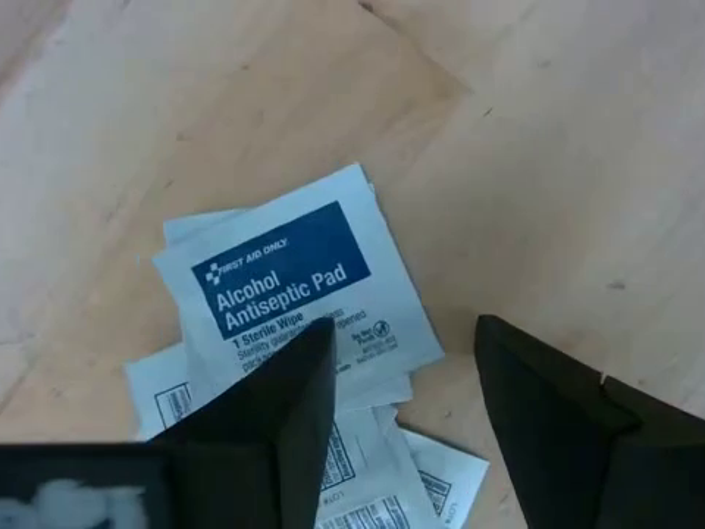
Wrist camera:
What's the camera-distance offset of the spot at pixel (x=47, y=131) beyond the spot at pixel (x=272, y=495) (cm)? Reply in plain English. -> 5.4 cm behind.
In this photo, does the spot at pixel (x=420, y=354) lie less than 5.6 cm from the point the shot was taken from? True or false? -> false
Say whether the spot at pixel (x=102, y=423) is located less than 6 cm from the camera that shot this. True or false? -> false
